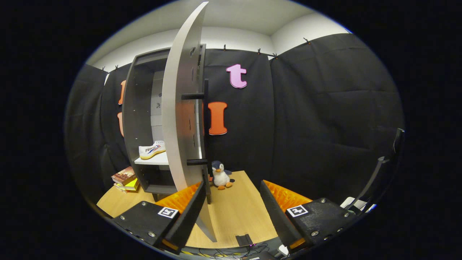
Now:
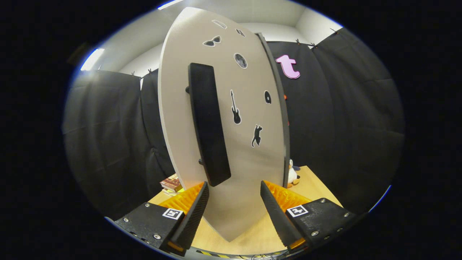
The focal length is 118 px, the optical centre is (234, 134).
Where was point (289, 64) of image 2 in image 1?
[238, 74]
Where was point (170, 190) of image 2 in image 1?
[119, 184]
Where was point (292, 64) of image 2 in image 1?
[242, 74]
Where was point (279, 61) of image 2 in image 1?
[229, 70]
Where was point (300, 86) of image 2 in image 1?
[243, 95]
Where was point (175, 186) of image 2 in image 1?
[123, 180]
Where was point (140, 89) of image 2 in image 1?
[103, 84]
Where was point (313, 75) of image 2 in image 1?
[261, 85]
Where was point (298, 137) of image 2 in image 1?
[234, 143]
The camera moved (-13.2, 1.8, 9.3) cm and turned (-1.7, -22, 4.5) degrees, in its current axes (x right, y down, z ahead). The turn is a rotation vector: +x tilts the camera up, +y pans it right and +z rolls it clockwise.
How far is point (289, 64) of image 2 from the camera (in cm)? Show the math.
Same point in image 1: (238, 74)
Lens distortion: too large to triangulate
Depth: about 76.0 cm
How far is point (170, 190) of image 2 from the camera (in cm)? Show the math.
Same point in image 1: (119, 184)
Lens distortion: too large to triangulate
Depth: about 57.7 cm
